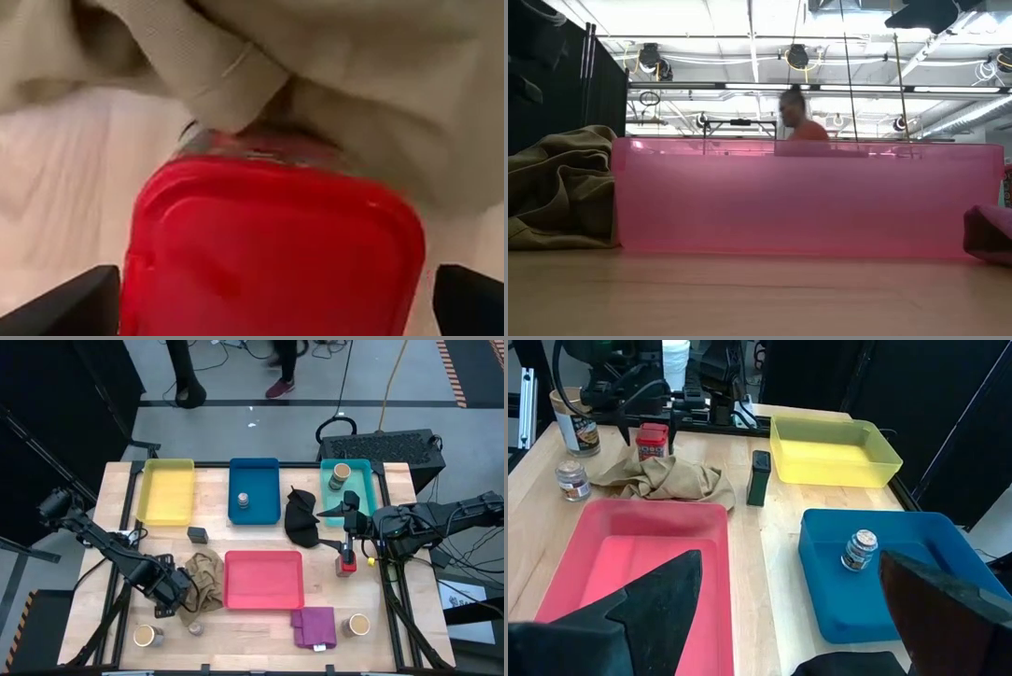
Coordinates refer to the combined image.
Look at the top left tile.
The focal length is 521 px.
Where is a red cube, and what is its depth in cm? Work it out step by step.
Position in the image: (264, 318)
Opposite edges: (121, 300), (403, 331)
Apparent span = √((403 - 121)² + (331 - 300)²) = 284 px
Actual span ≈ 4.5 cm
Distance from the camera = focal length · actual span / apparent span = 521 · 4.5 / 284 = 8.3 cm
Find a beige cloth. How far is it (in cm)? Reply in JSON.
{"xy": [192, 7], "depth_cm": 10.6}
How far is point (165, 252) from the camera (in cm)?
7.8
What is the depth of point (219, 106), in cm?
11.3
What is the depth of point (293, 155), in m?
0.10
